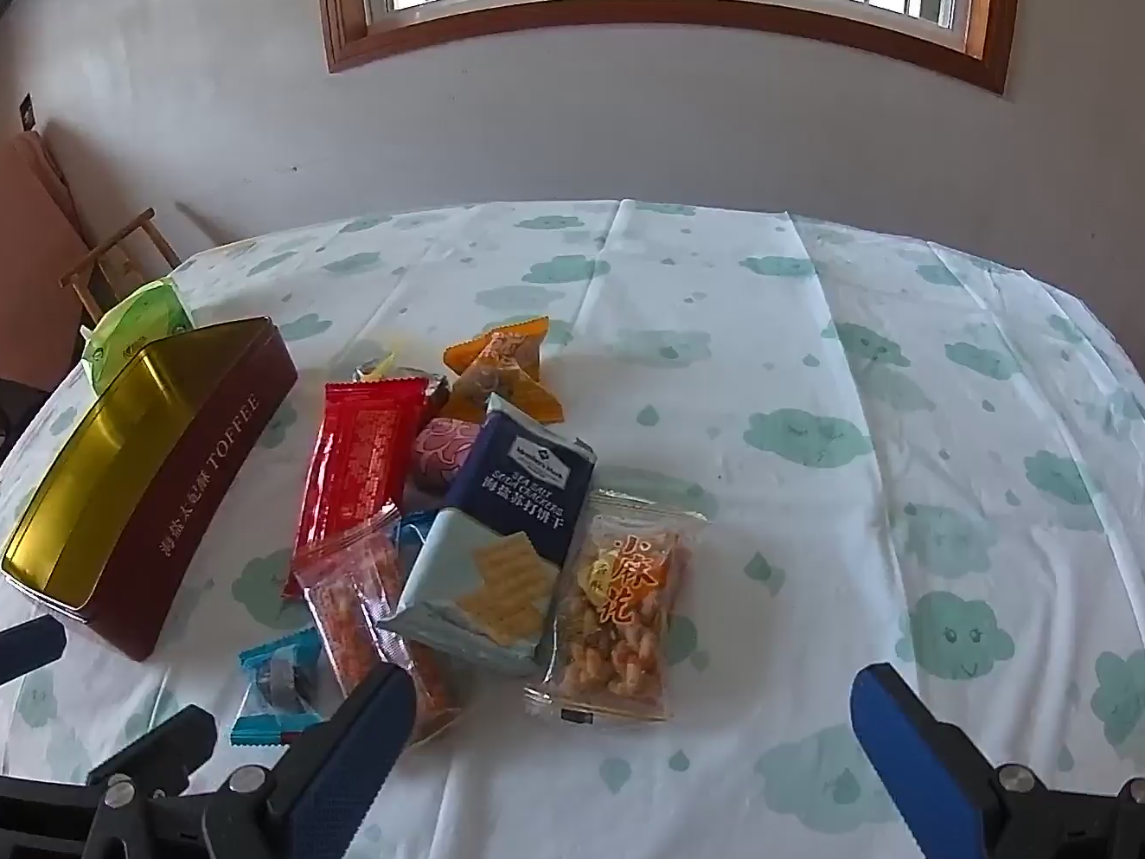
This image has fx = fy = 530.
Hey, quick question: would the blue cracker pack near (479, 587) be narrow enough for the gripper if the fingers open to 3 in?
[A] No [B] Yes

B

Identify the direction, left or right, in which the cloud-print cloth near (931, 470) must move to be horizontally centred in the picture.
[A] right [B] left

B

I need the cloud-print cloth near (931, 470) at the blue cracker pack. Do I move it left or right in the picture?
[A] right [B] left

B

